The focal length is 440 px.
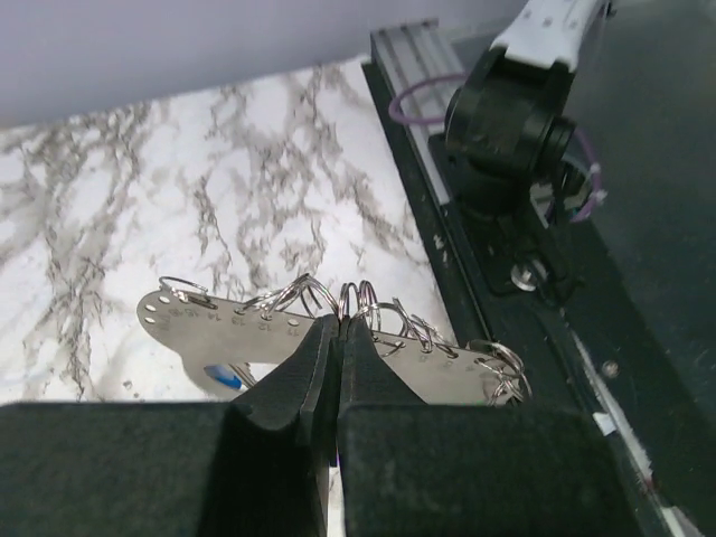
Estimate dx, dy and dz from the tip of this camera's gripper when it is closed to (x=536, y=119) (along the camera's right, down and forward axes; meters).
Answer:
(0.123, -0.122, 0.141)

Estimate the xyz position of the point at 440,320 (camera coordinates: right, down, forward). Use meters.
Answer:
(0.066, 0.039, 0.371)

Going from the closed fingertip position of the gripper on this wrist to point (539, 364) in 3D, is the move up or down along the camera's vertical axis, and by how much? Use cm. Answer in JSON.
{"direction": "down", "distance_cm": 5.3}

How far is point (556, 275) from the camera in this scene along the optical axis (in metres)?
0.373

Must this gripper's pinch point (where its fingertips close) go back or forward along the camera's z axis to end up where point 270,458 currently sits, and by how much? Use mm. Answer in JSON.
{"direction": "back", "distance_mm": 102}

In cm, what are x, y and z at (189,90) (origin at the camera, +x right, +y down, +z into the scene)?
(-23.1, -24.6, 58.3)

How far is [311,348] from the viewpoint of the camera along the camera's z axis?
0.113 m

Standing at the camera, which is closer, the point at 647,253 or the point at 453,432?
the point at 453,432

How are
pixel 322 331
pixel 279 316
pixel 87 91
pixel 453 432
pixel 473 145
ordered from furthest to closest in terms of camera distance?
1. pixel 87 91
2. pixel 473 145
3. pixel 279 316
4. pixel 322 331
5. pixel 453 432

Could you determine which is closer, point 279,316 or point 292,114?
point 279,316

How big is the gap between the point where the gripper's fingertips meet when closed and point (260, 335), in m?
0.038

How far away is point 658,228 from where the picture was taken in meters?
0.397

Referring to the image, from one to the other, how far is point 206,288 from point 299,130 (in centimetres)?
21.5

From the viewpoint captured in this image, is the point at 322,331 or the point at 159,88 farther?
the point at 159,88

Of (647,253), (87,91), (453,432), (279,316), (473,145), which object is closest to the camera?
(453,432)

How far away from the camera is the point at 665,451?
306 mm

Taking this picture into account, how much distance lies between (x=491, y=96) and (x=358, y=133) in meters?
0.216

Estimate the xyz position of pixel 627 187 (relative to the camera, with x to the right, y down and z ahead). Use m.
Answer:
(0.259, -0.084, 0.423)

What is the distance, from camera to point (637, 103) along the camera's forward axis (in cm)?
48.0

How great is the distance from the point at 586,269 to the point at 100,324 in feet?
1.431

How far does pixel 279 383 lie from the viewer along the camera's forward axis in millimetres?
89

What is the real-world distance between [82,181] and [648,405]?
1.924ft

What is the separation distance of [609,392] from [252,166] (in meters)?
0.399

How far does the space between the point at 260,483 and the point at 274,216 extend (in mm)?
405

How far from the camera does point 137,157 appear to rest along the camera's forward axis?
1.640ft

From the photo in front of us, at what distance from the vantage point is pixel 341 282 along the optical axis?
0.396 meters

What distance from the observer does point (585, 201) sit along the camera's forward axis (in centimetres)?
41.7
